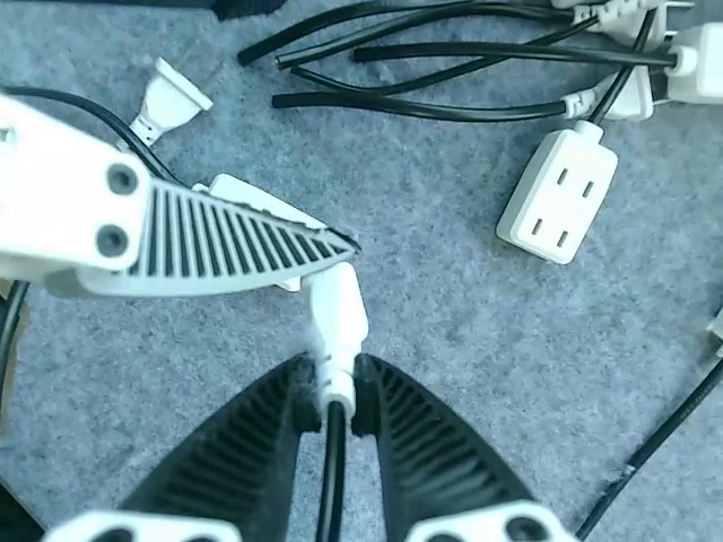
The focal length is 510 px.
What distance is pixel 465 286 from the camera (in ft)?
0.732

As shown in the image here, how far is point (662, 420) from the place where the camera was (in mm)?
230

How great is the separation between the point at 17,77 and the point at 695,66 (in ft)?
0.917

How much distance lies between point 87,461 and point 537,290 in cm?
20.1

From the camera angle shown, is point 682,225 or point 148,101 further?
point 682,225

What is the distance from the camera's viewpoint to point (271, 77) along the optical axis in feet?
0.711

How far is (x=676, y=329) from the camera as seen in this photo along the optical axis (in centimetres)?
23.2

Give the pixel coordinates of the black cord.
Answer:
[330,475]

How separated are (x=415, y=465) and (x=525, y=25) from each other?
0.206 metres

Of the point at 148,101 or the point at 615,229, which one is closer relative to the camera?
the point at 148,101

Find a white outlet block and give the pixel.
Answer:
(251, 193)

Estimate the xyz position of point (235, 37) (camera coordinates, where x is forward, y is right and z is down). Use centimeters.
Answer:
(21.5, -5.9, -9.9)

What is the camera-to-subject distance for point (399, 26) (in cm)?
22.0

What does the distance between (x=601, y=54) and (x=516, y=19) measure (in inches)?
1.60

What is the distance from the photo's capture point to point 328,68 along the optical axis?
219mm

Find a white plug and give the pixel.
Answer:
(338, 312)

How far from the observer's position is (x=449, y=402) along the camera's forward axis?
222 mm

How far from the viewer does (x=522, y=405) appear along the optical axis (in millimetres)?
225

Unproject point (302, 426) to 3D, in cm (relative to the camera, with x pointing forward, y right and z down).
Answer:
(11.1, -1.6, 3.4)
